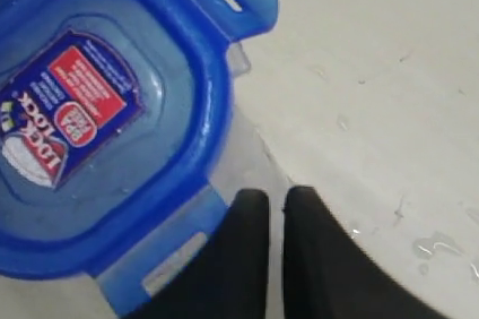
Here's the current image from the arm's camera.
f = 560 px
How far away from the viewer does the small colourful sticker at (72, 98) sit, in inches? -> About 5.8 in.
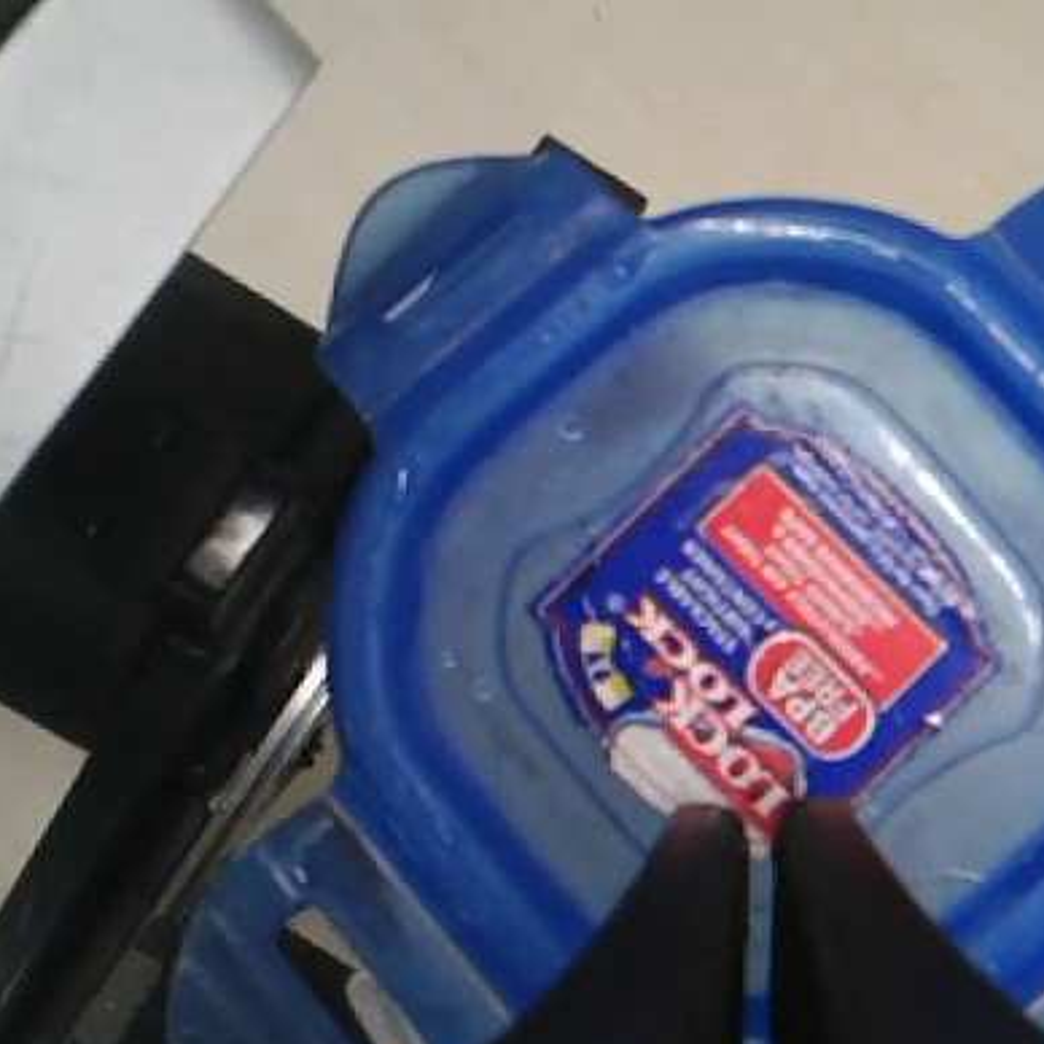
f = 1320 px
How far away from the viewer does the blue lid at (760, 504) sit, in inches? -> About 5.2 in.
